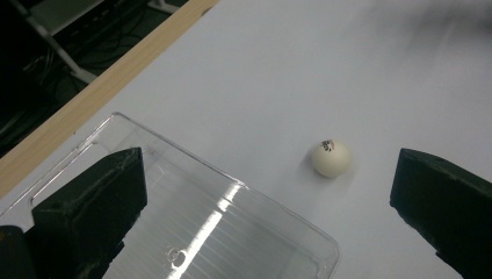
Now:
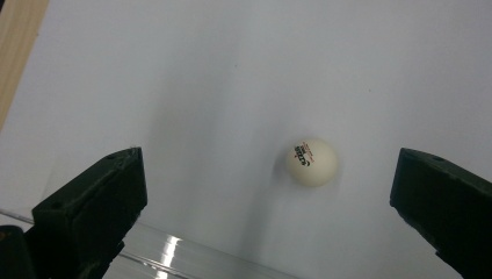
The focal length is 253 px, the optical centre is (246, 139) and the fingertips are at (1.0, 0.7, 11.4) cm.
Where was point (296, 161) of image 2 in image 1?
[321, 149]
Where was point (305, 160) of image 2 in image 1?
[328, 147]
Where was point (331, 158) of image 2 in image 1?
[346, 153]
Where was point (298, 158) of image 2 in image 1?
[323, 146]
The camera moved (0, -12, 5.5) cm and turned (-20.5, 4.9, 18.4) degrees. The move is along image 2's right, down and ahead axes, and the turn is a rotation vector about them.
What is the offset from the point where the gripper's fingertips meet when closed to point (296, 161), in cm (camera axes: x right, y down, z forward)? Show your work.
Same point in image 1: (321, 149)
Lens distortion: small
Without the rotation = (321, 149) rotated by (20.5, -4.9, -18.4) degrees = (287, 35)
Parallax in y = 35 - 161 = -126 px
Pixels from centre = 35 - 139 = -104 px
Depth = (focal length * move down - pixels from centre * move ahead) / parallax = (253 * (-12) - (-104) * 5.5) / (-126) = (-3036 - (-572)) / (-126) = -2464 / (-126) = 19.6 cm
Right of the camera = (x - centre x) * depth / focal length = (296 - 246) * 19.6 / 253 = 3.9 cm
Down from the camera = (y - centre y) * depth / focal length = (161 - 139) * 19.6 / 253 = 1.7 cm
Offset = (right, down, depth) - fingertips = (3.9, 1.7, 19.6) - (1.0, 0.7, 11.4) = (2.9, 1.0, 8.2) cm
Between the fingers? no
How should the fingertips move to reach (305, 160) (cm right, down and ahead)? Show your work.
Same point in image 1: (328, 147)
Lens distortion: small
Without the rotation = (328, 147) rotated by (20.5, -4.9, -18.4) degrees = (293, 31)
Parallax in y = 31 - 160 = -129 px
Pixels from centre = 31 - 139 = -108 px
Depth = (focal length * move down - pixels from centre * move ahead) / parallax = (253 * (-12) - (-108) * 5.5) / (-129) = (-3036 - (-594)) / (-129) = -2442 / (-129) = 18.9 cm
Right of the camera = (x - centre x) * depth / focal length = (305 - 246) * 18.9 / 253 = 4.4 cm
Down from the camera = (y - centre y) * depth / focal length = (160 - 139) * 18.9 / 253 = 1.6 cm
Offset = (right, down, depth) - fingertips = (4.4, 1.6, 18.9) - (1.0, 0.7, 11.4) = (3.4, 0.9, 7.5) cm
Between the fingers? no
